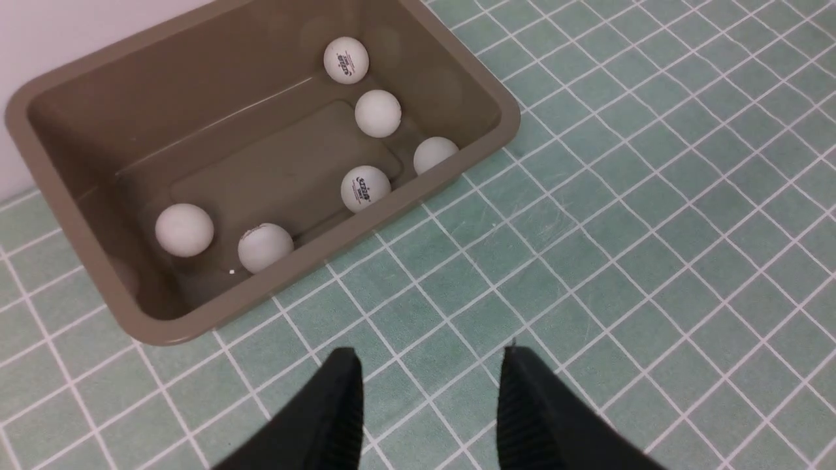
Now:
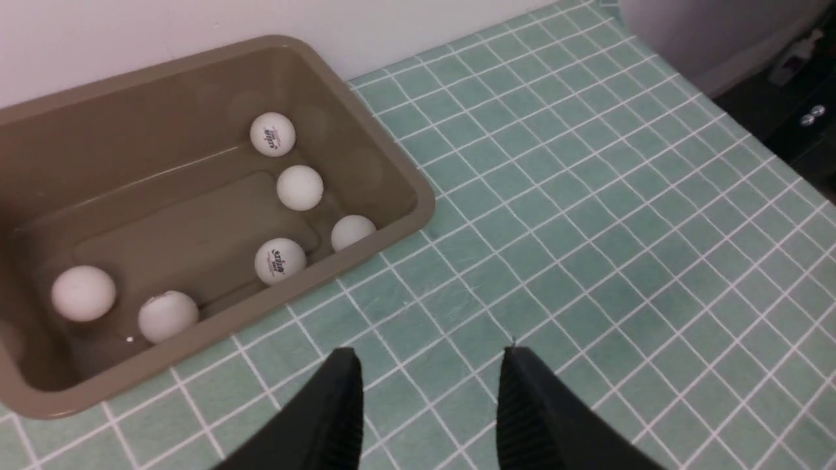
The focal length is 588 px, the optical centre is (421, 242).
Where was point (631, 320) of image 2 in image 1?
[741, 230]
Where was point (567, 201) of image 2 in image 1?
[665, 106]
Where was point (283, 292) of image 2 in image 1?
[368, 219]
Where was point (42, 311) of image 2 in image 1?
[149, 249]
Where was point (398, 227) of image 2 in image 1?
[479, 146]
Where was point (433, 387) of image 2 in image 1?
[528, 307]
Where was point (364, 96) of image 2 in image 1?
[435, 12]
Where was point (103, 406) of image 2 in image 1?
[214, 334]
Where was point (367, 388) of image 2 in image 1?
[461, 310]
